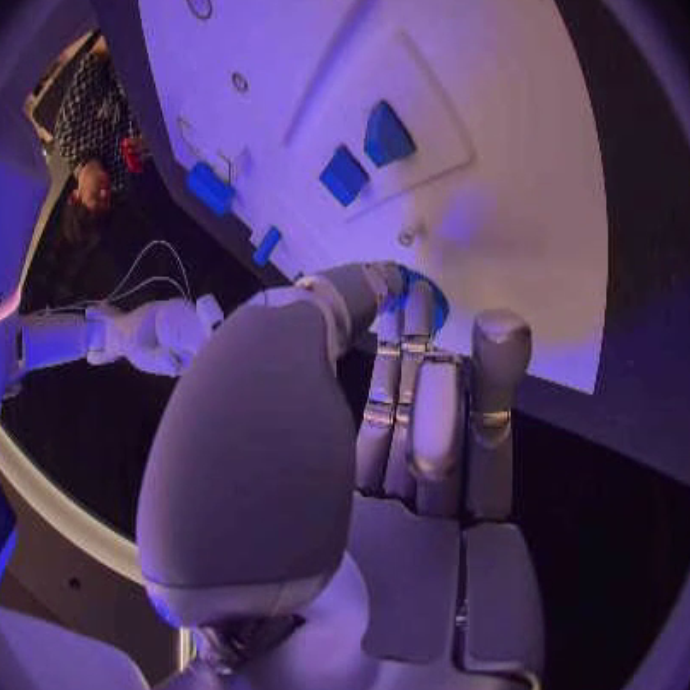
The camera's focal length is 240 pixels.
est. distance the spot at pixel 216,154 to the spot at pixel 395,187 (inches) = 6.3
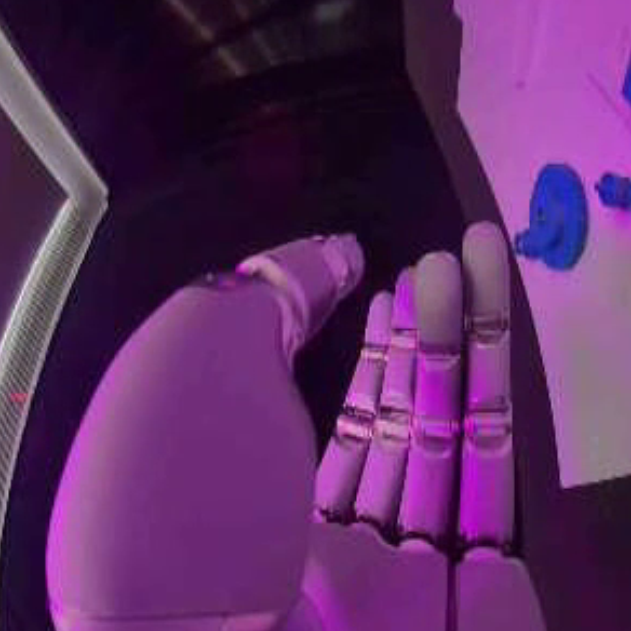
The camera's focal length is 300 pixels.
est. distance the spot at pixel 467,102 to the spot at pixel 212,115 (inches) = 51.6
